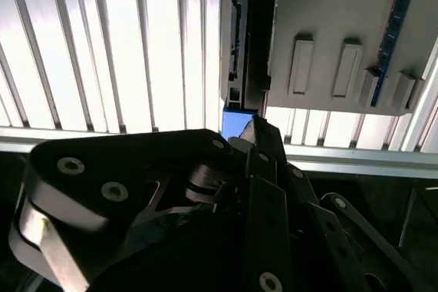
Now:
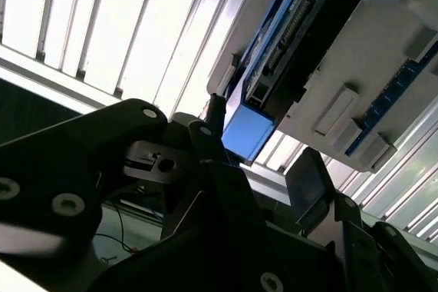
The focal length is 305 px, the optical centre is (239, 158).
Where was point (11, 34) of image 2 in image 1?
[66, 120]
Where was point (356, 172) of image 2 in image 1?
[396, 117]
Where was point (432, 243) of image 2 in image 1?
out of view
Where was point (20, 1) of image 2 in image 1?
[62, 93]
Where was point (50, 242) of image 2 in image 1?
on the gripper
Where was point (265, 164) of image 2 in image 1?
[302, 144]
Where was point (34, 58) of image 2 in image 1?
[86, 131]
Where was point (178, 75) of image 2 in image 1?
[195, 97]
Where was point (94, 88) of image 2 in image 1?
hidden
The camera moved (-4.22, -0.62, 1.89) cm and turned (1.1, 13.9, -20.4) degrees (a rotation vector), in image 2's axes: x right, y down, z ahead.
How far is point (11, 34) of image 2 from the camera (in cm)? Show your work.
In image 1: (66, 120)
Lens distortion: small
Without the rotation = (66, 120) rotated by (-1.1, -13.9, 20.4) degrees = (-17, 36)
Disparity in x = -17 - 11 = -28 px
Pixels from centre = -17 - 239 = -256 px
Depth = (focal length * move right - pixels from centre * move ahead) / disparity = (305 * (-4.22) - (-256) * 1.89) / (-28) = (-1287.1 - (-483.84)) / (-28) = -803.26 / (-28) = 28.7 cm
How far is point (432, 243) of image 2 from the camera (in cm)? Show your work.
In image 1: out of view, so can't triangulate
Depth ~ 41.4 cm
